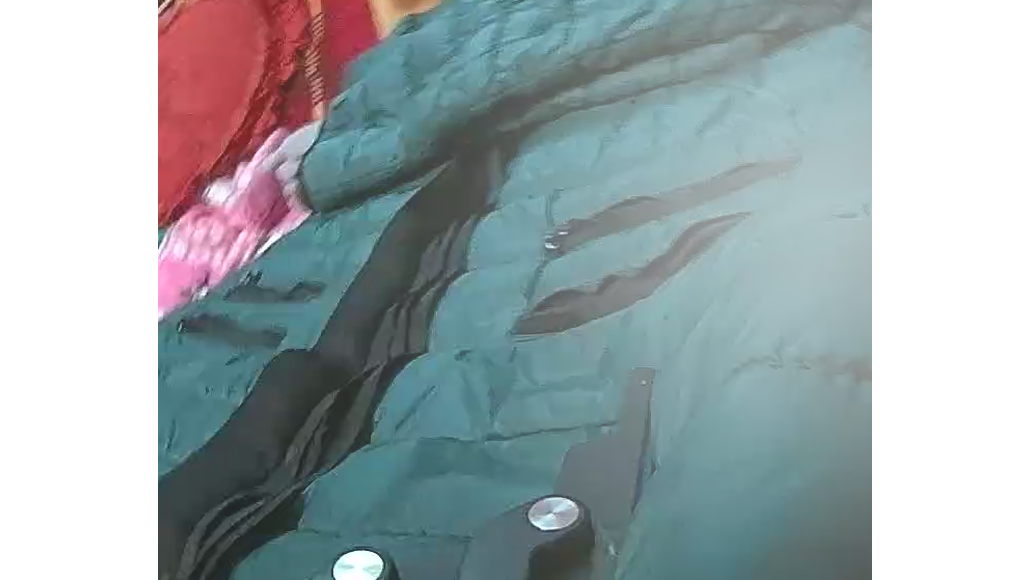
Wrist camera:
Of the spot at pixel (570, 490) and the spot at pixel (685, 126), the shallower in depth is the spot at pixel (570, 490).
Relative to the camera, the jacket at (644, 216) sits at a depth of 10 in.
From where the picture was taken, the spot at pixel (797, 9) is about 11 in away.
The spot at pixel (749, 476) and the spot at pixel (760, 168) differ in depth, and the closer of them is the spot at pixel (749, 476).
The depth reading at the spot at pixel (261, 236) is 30 in.
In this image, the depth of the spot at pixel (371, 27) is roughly 27 in.
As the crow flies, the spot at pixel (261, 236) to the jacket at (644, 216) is 25 in.
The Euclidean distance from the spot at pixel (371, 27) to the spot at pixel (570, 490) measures 27 in.
